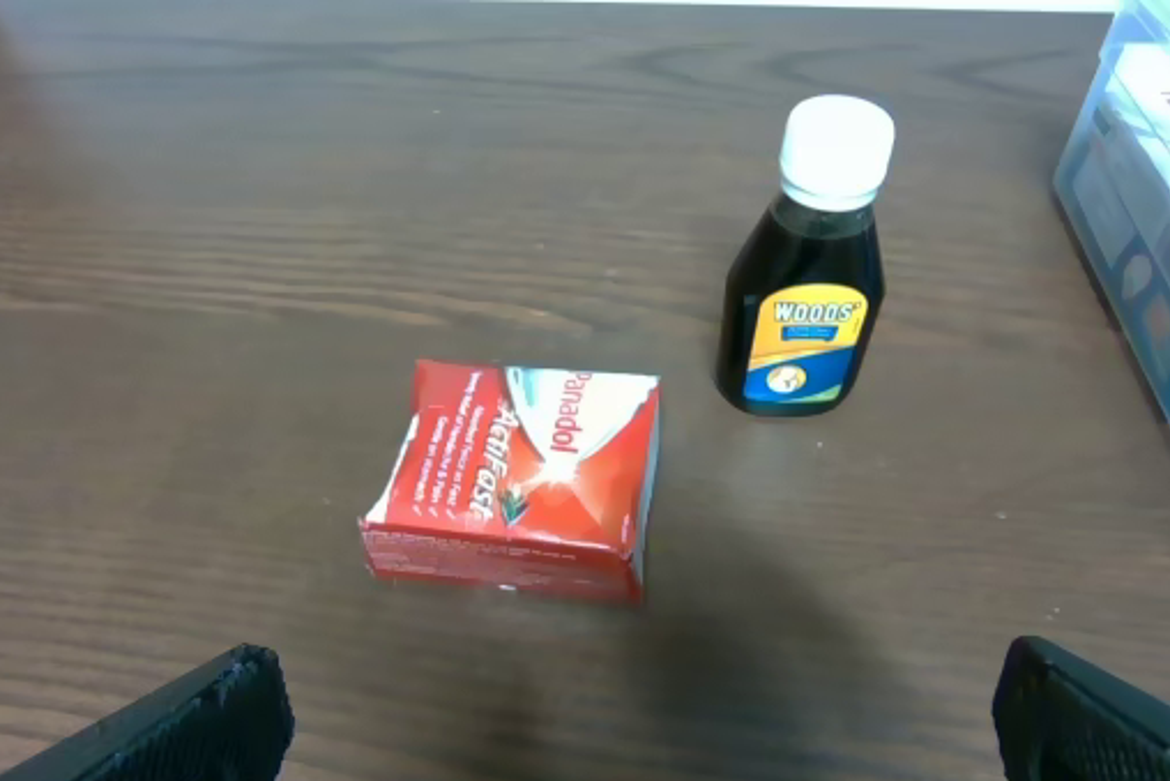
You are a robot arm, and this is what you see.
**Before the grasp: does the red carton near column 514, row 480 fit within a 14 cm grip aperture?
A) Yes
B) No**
A) Yes

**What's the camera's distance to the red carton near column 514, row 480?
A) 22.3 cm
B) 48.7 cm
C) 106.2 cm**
A) 22.3 cm

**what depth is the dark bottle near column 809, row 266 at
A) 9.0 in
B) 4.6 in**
A) 9.0 in

